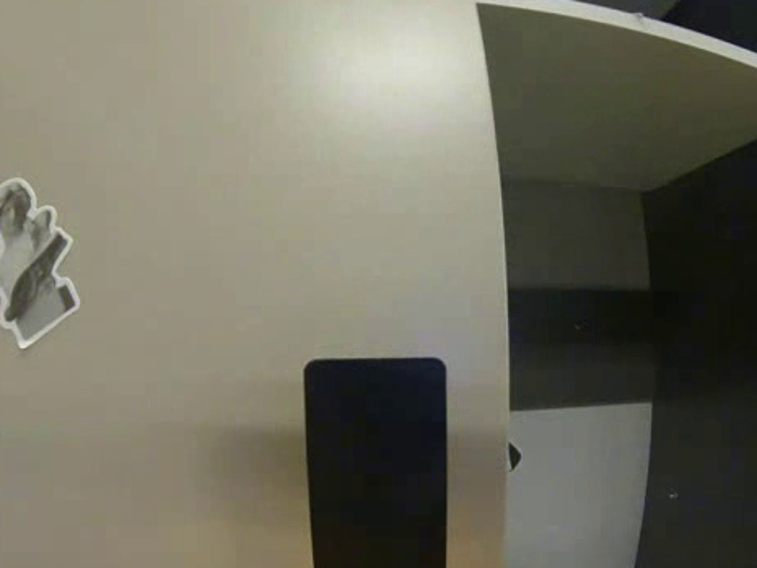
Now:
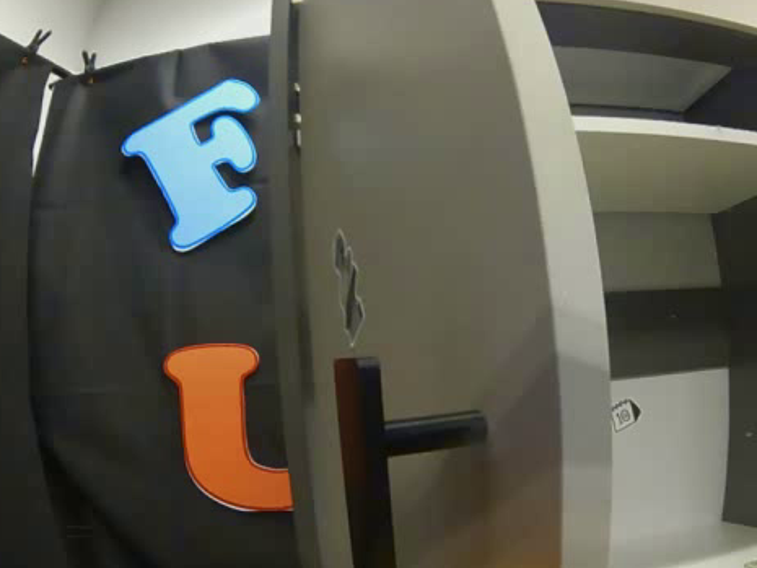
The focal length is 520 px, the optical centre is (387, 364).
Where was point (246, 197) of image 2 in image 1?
hidden
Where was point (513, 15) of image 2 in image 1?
moved
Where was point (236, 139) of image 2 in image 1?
hidden
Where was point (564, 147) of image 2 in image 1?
moved
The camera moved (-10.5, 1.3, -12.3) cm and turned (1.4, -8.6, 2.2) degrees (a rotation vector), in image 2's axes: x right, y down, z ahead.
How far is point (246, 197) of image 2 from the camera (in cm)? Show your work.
Same point in image 1: hidden, so can't triangulate
Depth by eye: about 78.9 cm
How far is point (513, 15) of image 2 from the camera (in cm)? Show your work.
Same point in image 1: it moved, so can't triangulate
Depth by eye: about 11.2 cm
